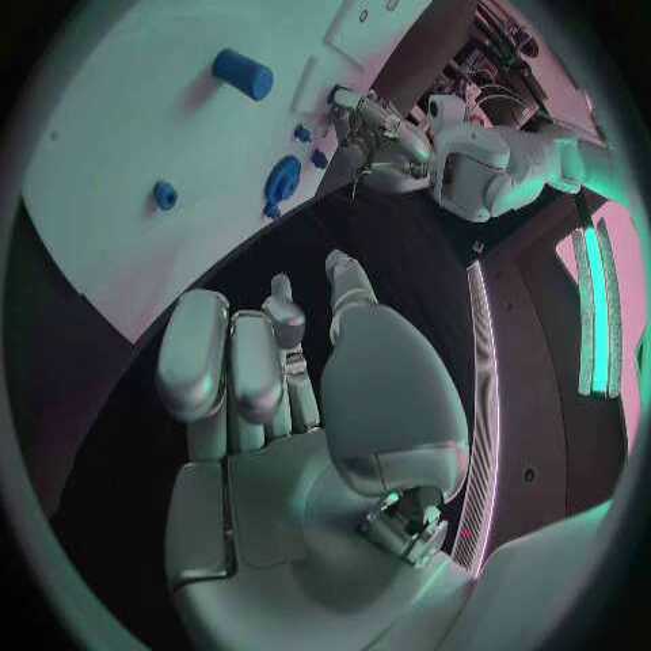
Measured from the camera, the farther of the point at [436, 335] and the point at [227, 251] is the point at [436, 335].
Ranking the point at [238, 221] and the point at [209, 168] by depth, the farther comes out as the point at [238, 221].
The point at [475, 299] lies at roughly 1.756 metres from the camera.
